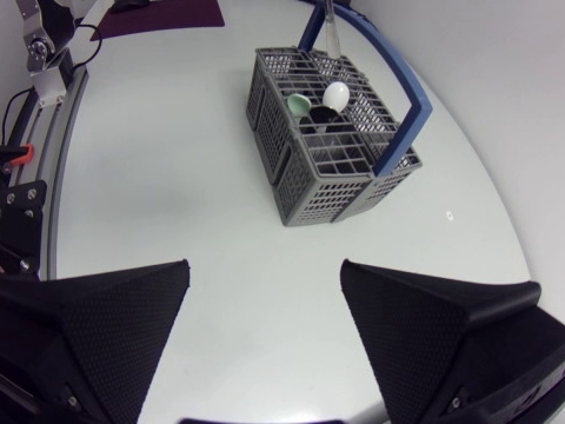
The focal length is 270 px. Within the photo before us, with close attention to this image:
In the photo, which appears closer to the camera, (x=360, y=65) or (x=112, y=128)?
(x=112, y=128)

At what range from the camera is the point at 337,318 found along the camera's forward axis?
0.30 metres

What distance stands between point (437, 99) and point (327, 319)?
0.68 metres

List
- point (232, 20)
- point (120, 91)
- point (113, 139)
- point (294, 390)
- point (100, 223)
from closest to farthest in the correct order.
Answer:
point (294, 390)
point (100, 223)
point (113, 139)
point (120, 91)
point (232, 20)

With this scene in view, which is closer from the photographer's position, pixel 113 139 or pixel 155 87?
pixel 113 139

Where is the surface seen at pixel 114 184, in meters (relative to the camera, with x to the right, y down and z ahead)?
(-0.220, -0.034, 0.301)

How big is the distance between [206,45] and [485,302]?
0.62 metres

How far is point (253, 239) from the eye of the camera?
0.32 metres

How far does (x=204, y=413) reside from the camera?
0.21m

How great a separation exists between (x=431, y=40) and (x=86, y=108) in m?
0.90

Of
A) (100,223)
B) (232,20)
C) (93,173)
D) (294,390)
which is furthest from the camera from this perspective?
(232,20)

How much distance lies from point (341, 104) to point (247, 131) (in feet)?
0.57

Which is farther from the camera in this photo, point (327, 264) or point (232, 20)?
point (232, 20)

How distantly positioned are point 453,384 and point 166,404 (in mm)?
285

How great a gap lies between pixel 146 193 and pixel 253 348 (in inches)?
8.90

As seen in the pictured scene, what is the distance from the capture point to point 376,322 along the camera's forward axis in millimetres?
79

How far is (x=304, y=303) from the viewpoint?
29.9cm

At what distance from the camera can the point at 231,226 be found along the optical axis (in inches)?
12.58

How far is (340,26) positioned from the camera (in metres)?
0.70

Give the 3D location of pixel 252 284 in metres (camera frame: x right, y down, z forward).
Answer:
(-0.033, 0.082, 0.294)

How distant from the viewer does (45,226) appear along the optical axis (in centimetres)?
22.1

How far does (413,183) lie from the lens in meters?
0.44

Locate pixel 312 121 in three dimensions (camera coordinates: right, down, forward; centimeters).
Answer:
(3.1, -9.2, 26.2)
